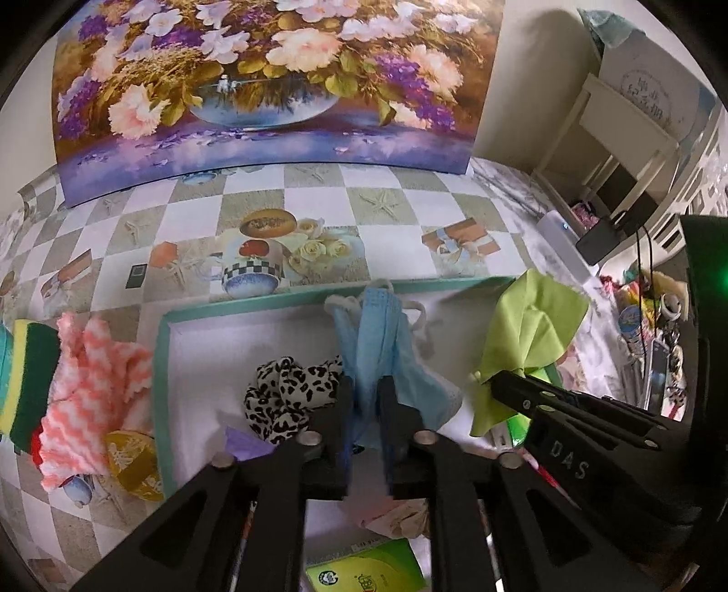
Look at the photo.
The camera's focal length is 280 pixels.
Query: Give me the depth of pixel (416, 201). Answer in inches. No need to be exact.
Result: Pixel (416, 201) appears at a camera distance of 12 in.
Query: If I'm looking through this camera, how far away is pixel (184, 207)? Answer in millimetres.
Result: The distance from the camera to pixel (184, 207) is 233 mm.
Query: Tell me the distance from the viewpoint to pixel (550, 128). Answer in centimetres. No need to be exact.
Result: Pixel (550, 128) sits 38 cm from the camera.
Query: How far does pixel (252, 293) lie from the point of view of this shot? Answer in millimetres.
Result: Pixel (252, 293) sits 206 mm from the camera.
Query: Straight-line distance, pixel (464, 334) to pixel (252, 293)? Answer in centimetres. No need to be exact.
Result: A straight line from pixel (464, 334) to pixel (252, 293) would be 18 cm long.
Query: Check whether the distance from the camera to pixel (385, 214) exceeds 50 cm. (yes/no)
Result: no
